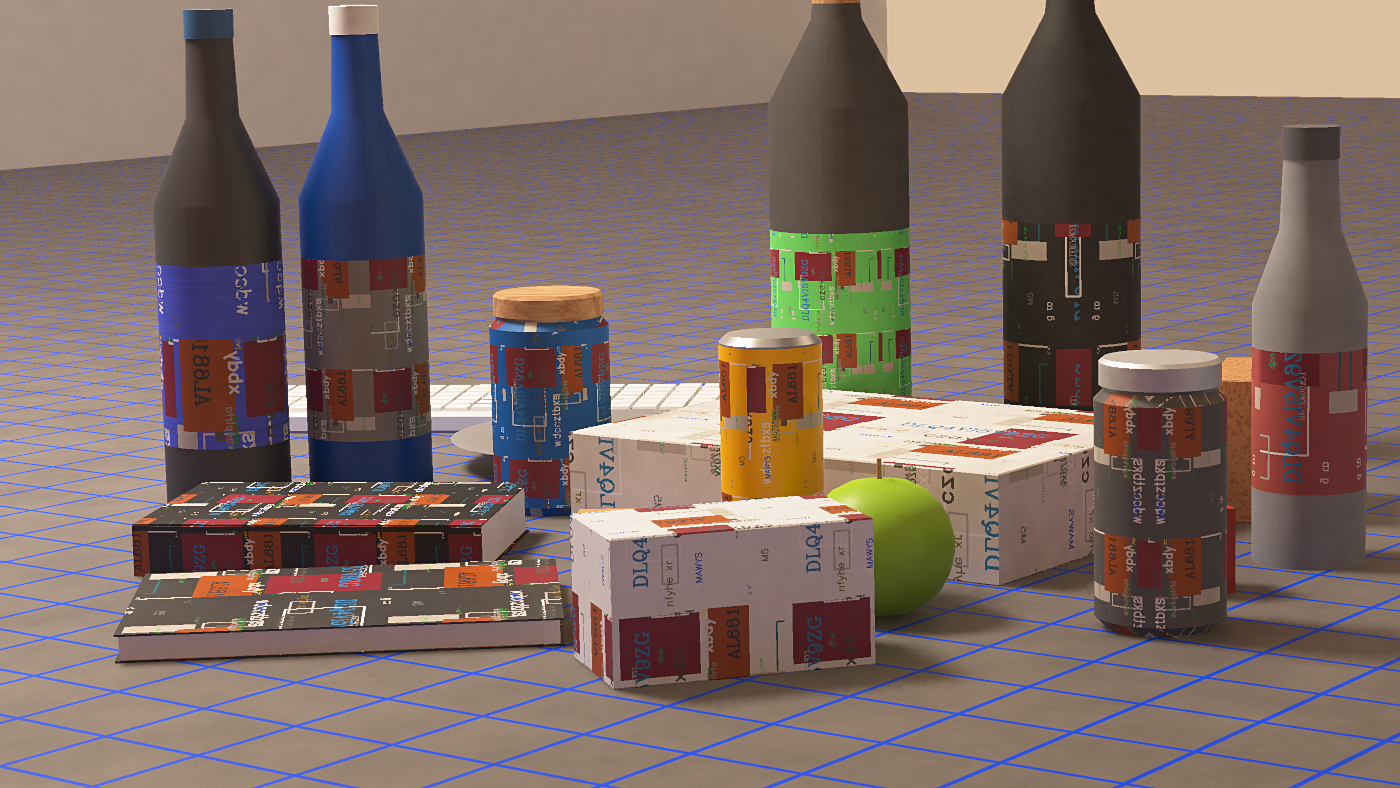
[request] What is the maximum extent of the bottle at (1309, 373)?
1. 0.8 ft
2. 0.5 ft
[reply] 1
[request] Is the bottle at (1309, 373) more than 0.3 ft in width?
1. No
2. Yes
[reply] 1
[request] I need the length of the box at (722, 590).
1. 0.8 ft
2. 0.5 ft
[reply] 2
